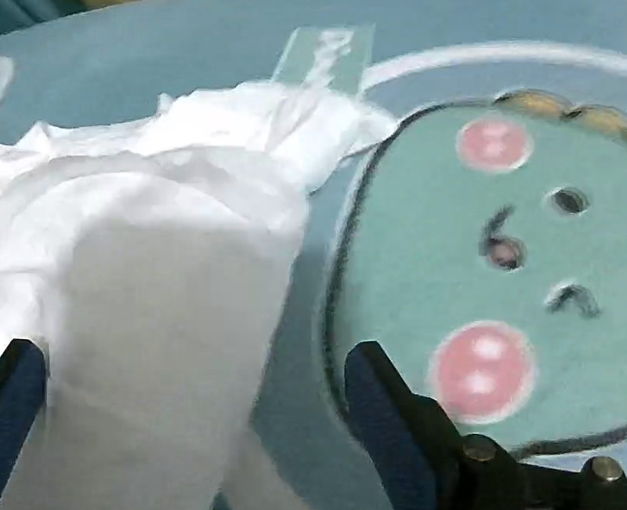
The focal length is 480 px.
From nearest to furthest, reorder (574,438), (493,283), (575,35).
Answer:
(574,438), (493,283), (575,35)

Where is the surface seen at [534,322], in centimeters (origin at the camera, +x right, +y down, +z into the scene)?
(8.3, 2.5, 16.5)

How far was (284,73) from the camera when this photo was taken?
0.957 feet

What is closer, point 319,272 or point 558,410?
point 558,410

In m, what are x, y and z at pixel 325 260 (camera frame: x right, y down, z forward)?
(0.005, 0.002, 0.203)

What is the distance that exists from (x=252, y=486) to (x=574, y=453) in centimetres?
11.0

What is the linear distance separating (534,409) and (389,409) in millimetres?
83

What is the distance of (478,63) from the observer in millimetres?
264

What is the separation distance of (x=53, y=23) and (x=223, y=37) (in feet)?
0.934

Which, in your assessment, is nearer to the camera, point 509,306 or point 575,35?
point 509,306

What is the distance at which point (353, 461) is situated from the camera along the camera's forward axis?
15.2cm

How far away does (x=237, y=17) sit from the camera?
356mm

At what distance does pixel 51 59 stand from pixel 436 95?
1.208 feet

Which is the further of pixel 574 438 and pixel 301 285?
pixel 301 285

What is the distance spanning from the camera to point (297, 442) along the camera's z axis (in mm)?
159

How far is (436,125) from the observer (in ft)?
0.780

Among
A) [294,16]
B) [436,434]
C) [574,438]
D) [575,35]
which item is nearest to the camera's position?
[436,434]

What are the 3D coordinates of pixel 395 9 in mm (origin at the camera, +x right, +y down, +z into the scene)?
(69, -176, 320)

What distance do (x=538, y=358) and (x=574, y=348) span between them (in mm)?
16

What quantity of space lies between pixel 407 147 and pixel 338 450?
146 mm

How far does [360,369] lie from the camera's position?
11.0 cm

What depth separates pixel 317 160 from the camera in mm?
226

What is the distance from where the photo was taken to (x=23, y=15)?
48.0 cm
